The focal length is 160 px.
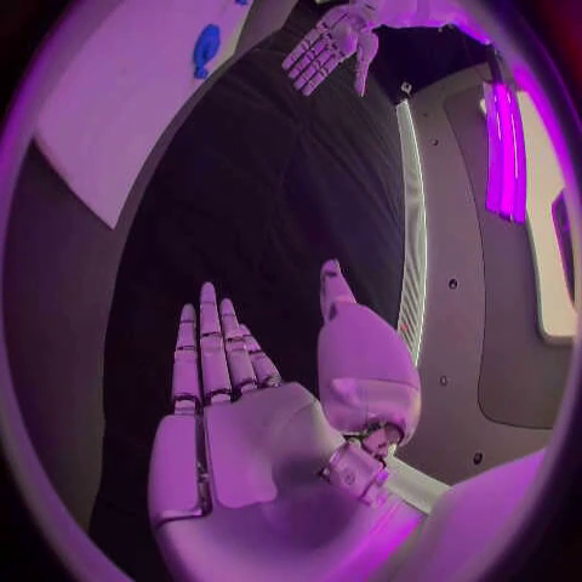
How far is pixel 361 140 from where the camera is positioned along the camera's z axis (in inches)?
45.05

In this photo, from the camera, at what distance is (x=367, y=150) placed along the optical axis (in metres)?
1.19

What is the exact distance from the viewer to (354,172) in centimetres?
107.0

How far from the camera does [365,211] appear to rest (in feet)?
3.74

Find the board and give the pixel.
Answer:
[115,98]
